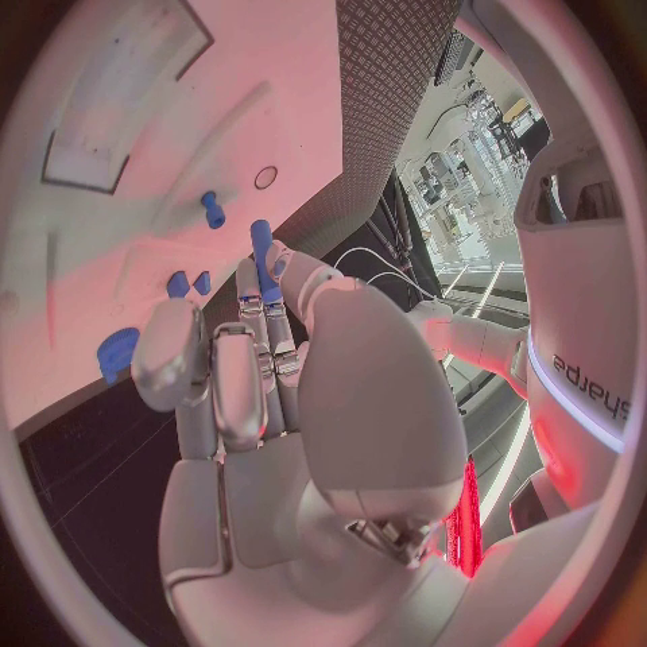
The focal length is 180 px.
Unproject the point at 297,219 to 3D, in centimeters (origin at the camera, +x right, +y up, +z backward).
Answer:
(-3.1, 12.9, -26.5)

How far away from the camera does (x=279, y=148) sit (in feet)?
0.40

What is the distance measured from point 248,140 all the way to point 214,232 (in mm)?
82

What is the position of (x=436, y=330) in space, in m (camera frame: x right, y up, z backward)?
(0.298, -0.016, -0.400)

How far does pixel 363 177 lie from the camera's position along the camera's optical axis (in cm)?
27.6

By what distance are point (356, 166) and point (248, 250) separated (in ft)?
0.61

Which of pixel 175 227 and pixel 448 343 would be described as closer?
pixel 175 227

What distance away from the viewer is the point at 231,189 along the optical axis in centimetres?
12.2

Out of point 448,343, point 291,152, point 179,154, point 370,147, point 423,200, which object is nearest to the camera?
point 179,154

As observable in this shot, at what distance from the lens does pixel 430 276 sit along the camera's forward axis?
127.7 cm

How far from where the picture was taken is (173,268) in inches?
5.56

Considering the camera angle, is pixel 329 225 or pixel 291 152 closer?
pixel 291 152

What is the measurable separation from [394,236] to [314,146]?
0.64m

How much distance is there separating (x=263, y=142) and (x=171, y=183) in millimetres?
68

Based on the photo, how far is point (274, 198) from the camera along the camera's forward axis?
0.579 feet

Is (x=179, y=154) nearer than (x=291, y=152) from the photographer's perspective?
Yes

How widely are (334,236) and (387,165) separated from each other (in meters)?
0.25

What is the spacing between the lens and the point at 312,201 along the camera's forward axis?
244 millimetres

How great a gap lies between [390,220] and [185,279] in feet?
2.46

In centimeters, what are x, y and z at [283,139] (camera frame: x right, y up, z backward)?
(-2.6, 11.7, -11.6)

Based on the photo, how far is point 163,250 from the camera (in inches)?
4.55

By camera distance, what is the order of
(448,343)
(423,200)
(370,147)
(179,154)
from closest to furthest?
(179,154) < (370,147) < (448,343) < (423,200)

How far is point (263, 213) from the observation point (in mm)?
187
